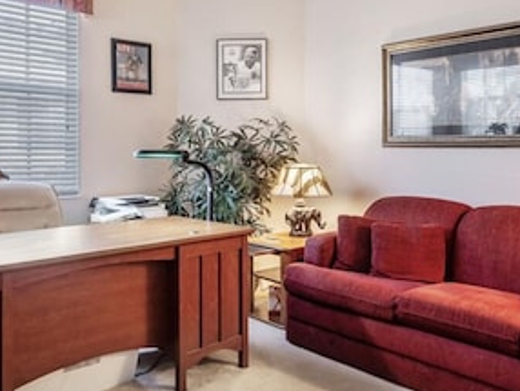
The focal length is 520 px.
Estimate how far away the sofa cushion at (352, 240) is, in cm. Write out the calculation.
Edge pixels: (355, 215), (352, 271)
Physical size ≈ 35.2 cm
Apparent size = sqrt((355 - 352)^2 + (271 - 215)^2) = 56 px
Depth = focal length * physical size / apparent size = 520 * 35.2 / 56 = 326.9 cm
